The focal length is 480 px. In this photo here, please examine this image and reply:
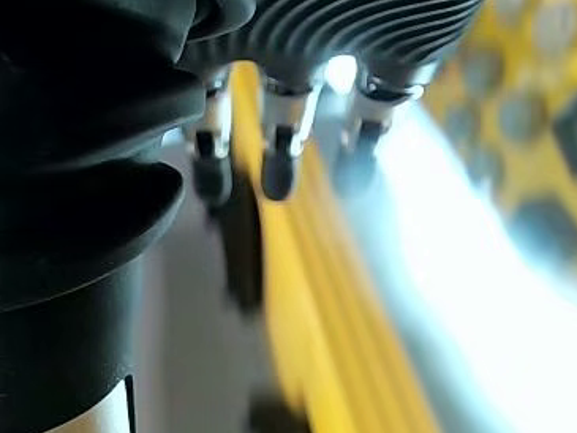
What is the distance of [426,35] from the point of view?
116 mm

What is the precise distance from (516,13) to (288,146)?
2.542ft

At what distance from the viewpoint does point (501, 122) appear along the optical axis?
2.855ft

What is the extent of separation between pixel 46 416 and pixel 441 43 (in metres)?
0.113

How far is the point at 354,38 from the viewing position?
0.116 metres

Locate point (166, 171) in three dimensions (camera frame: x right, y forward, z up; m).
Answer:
(-0.018, 0.070, 0.007)

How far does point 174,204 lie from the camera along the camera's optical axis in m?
0.065

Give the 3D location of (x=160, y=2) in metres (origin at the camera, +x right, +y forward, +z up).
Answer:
(-0.016, 0.059, 0.026)

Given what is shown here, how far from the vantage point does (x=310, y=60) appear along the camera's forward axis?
119 mm

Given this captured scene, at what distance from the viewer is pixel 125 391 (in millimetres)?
79

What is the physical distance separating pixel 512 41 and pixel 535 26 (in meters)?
0.048

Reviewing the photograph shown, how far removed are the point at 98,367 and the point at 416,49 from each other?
0.100 meters

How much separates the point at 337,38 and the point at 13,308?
91mm

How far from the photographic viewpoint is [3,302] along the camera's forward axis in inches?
1.94

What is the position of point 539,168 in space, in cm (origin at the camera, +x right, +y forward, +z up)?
(37.8, 80.4, 7.1)

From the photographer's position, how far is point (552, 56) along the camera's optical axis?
2.474 feet

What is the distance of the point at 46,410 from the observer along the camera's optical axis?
62mm

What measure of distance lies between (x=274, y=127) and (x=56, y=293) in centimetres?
12.0
